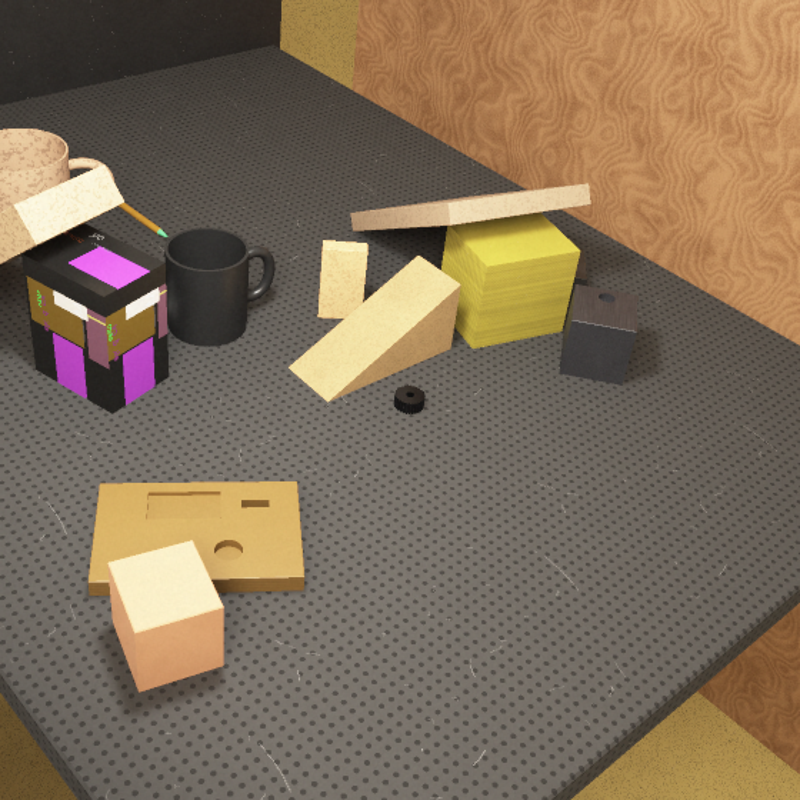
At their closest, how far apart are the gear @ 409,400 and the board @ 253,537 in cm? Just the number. 13.5
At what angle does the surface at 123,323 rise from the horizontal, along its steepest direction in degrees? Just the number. 90
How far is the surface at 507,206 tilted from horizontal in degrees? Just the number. 59
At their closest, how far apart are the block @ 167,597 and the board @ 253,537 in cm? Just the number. 0.5
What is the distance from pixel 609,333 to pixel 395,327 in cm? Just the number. 18.6
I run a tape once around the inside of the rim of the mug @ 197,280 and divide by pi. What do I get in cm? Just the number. 6.7
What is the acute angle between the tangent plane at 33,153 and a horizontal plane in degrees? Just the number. 88
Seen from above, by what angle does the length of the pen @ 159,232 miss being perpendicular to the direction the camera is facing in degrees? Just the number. 45
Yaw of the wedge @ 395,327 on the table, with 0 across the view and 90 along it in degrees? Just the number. 40
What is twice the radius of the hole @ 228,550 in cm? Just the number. 2.0
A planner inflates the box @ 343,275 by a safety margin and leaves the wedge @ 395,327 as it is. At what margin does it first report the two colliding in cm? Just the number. 2.2
